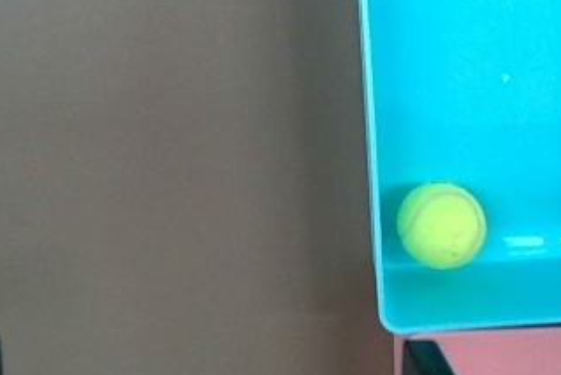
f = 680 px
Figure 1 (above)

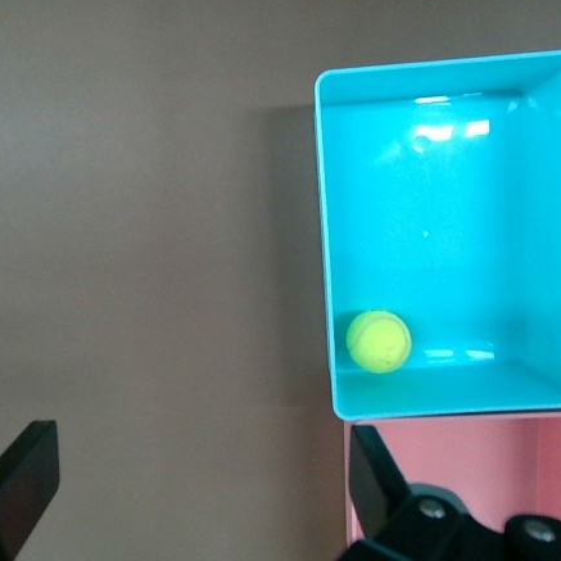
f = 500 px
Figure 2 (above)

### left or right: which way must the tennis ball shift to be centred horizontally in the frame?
left

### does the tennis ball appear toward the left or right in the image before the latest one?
right

